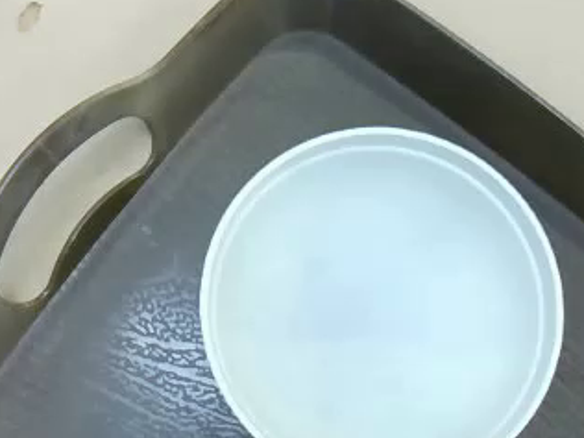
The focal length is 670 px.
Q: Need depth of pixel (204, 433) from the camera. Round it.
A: about 9 inches
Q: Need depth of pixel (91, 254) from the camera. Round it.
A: about 10 inches
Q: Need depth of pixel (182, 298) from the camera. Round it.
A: about 10 inches
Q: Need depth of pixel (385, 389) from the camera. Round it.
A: about 9 inches
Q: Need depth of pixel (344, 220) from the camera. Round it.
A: about 9 inches
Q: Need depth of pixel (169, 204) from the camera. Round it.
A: about 10 inches
